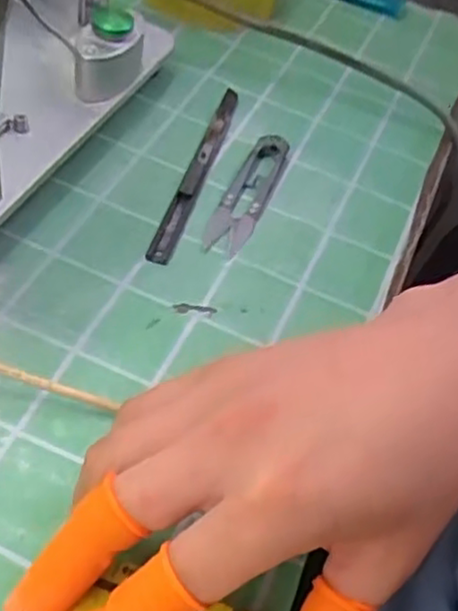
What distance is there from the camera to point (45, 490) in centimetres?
26.7

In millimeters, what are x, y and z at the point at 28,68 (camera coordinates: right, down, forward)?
(-111, -128, 413)

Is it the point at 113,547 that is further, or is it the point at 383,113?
the point at 383,113

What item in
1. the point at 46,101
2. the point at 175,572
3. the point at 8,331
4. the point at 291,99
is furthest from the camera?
the point at 291,99

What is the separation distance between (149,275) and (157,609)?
191 millimetres

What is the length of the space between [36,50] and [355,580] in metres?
0.346

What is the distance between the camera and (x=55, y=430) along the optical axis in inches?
11.37

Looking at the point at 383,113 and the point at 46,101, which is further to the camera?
the point at 383,113

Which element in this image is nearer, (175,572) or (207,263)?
(175,572)

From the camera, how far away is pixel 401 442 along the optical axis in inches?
8.12

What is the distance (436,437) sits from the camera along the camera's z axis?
0.693 ft

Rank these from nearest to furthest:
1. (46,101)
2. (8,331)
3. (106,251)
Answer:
(8,331)
(106,251)
(46,101)

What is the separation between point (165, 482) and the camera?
208 mm

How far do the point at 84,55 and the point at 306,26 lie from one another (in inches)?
8.41

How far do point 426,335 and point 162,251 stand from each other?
0.168 meters

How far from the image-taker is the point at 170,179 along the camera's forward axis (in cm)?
41.4

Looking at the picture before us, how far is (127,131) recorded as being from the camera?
0.428m

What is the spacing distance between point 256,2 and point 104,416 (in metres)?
0.338

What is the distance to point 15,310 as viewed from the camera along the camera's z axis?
327 millimetres

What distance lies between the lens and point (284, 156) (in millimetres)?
434

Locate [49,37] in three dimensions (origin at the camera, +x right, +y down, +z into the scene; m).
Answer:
(-0.104, -0.153, 0.437)

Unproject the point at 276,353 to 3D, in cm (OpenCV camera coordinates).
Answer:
(1.6, 1.7, 24.1)

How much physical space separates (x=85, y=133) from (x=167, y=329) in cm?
12.6
